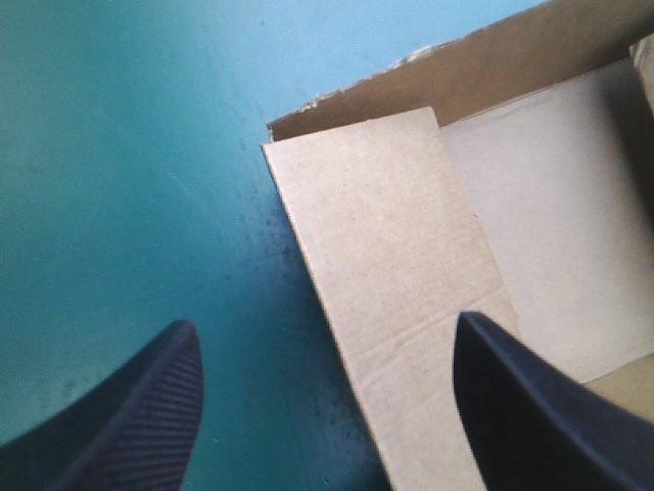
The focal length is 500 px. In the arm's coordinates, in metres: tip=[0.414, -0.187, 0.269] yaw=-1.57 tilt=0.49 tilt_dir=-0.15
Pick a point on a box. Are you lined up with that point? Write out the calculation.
Box: at (507, 210)
Going straight down, the gripper lands at: (303, 309)
Error right in the picture ≈ 0.129 m
Error up in the picture ≈ 0.058 m
Picture right, in the arm's axes = (cos(yaw), sin(yaw)) = (cos(-1.57), sin(-1.57)) = (0.001, -1.000)
Picture up, in the arm's axes = (-sin(yaw), cos(yaw)) = (1.000, 0.001)
Move = error right × picture right + error up × picture up = 0.129 × (0.001, -1.000) + 0.058 × (1.000, 0.001) = (0.058, -0.129) m
New position = tip + move = (0.414, -0.187) + (0.058, -0.129) = (0.472, -0.316) m
Distance to move = √(0.058² + (-0.129)²) = 0.141 m
Lined up (within 0.02 m)? 0.141 ≥ 0.02, so no
